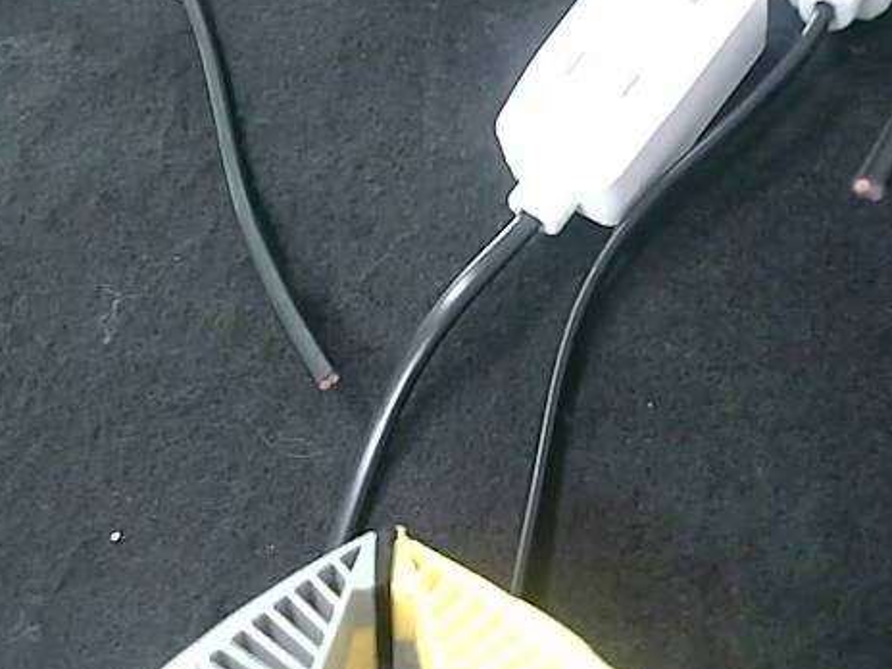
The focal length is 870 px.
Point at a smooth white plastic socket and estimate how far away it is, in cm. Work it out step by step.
Location: (660, 41)
Opposite edges: (557, 29), (699, 135)
Size in the image = √((699 − 557)² + (135 − 29)²) = 177 px
Actual size ≈ 3.2 cm
Depth = focal length × actual size / size in the image = 870 × 3.2 / 177 = 15.7 cm
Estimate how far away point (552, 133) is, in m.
0.15
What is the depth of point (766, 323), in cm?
15.3
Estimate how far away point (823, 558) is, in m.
0.14
